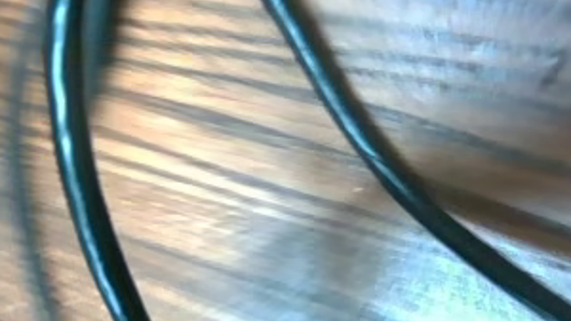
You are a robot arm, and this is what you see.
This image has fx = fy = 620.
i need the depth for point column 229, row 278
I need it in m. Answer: 0.132
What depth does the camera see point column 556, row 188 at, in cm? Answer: 10.2
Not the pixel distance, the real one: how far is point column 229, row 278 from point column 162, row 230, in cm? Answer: 1.8
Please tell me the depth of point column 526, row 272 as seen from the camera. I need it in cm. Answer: 10.8
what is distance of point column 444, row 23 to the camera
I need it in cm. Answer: 10.0
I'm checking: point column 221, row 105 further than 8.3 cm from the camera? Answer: Yes.
